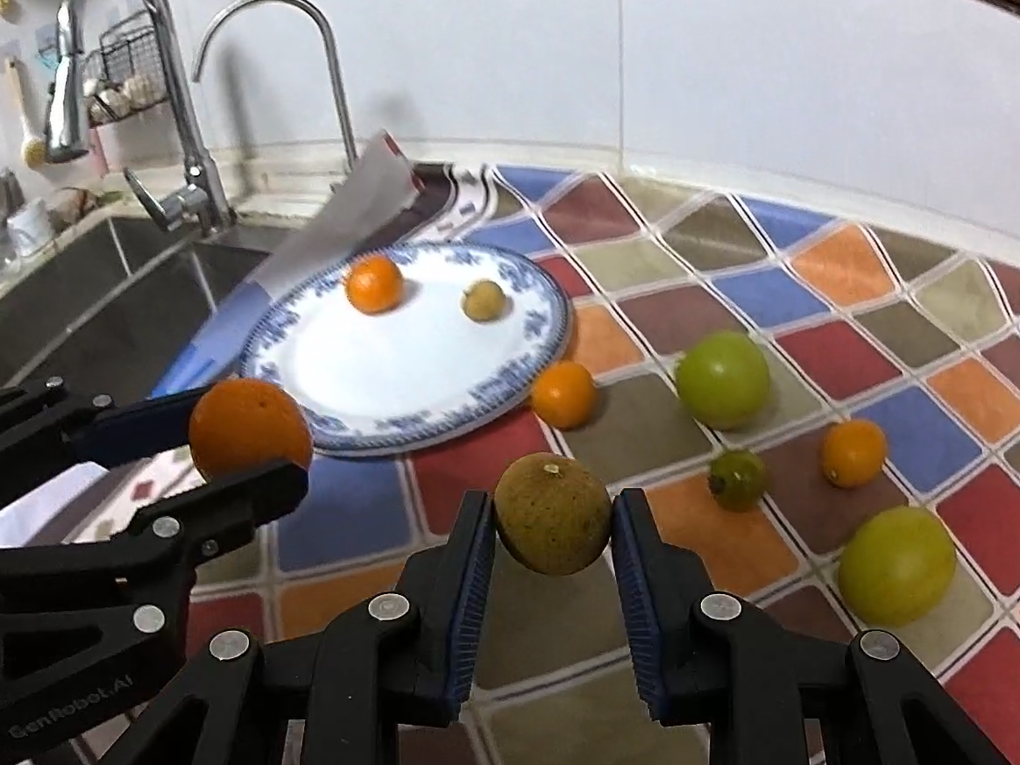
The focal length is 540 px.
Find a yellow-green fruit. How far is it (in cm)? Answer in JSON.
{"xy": [552, 506], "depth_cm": 11.2}
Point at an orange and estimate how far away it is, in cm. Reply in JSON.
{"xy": [245, 422], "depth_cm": 14.2}
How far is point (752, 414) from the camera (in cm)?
25.7
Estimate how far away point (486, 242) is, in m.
0.448
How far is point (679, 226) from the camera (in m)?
0.430
